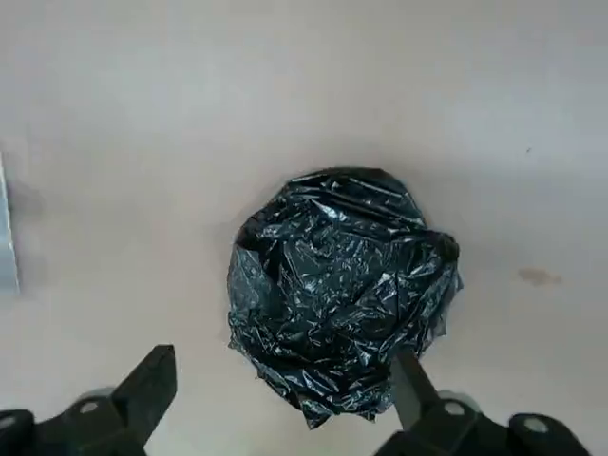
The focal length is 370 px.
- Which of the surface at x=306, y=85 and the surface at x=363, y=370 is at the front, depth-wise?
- Should be the surface at x=306, y=85.
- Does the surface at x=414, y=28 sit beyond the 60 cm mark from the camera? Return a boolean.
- False
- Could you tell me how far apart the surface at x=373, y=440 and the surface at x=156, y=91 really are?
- About 66.7 cm.
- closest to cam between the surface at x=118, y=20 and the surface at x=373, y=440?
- The surface at x=118, y=20 is nearer the lens.
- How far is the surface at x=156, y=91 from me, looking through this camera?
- The depth is 50.2 cm.
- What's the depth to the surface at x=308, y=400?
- Depth: 55.6 cm.
